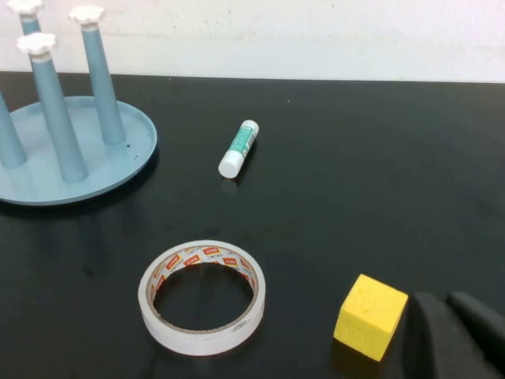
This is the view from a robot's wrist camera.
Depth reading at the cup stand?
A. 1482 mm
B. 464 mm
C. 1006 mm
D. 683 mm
B. 464 mm
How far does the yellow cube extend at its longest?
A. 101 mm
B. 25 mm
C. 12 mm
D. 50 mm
D. 50 mm
